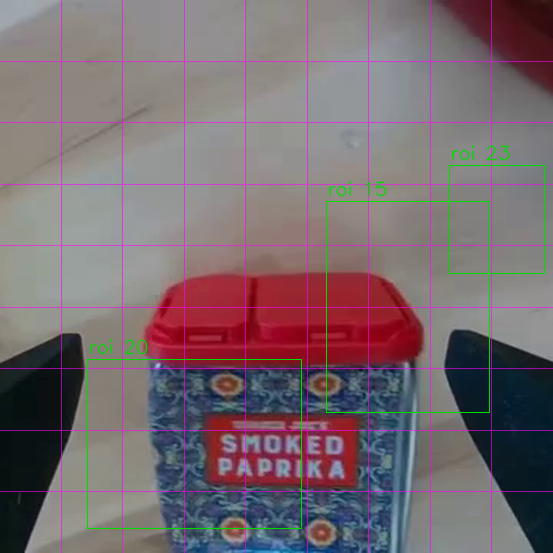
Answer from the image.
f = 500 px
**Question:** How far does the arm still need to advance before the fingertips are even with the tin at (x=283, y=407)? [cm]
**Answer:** 0.6

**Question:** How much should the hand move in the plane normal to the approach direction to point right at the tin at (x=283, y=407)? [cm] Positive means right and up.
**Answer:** [+0.2, -1.7]

